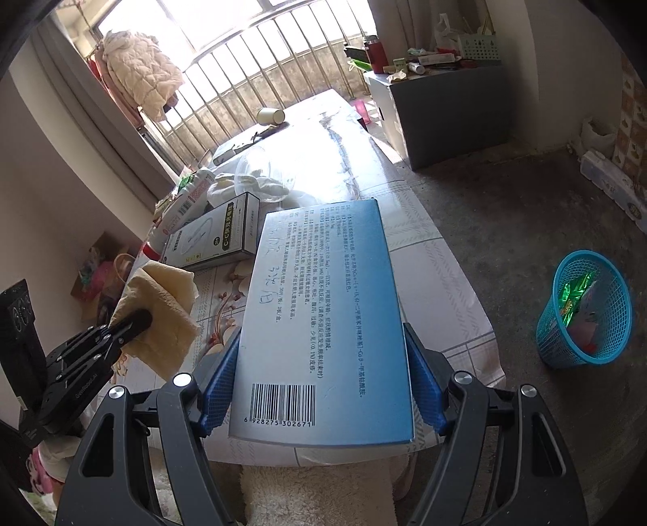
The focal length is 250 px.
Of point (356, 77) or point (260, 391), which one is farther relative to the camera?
point (356, 77)

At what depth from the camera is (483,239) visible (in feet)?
2.219

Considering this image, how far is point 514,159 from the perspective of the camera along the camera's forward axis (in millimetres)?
783

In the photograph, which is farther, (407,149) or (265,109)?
(407,149)

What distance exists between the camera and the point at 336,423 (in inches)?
2.91

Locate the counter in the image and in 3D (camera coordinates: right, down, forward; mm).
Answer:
(440, 259), at (98, -7, 190)

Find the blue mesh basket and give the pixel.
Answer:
(584,311)

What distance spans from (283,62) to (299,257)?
2206 millimetres

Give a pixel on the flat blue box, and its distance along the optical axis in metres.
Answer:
(323,319), 0.100 metres

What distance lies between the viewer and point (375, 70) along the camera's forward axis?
0.809 m

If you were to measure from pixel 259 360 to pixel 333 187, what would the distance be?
254 millimetres

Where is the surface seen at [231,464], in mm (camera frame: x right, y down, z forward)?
(-83, 183, 166)

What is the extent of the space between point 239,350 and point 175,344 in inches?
4.96

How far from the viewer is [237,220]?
0.280m

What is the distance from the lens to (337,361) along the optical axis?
8.8 cm

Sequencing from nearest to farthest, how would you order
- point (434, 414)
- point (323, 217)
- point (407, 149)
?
point (434, 414)
point (323, 217)
point (407, 149)

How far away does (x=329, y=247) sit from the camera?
0.124 meters

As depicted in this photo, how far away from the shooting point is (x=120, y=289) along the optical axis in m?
0.976

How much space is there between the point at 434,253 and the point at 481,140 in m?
1.060

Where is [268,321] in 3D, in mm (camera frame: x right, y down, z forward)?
(-23, 23, 105)
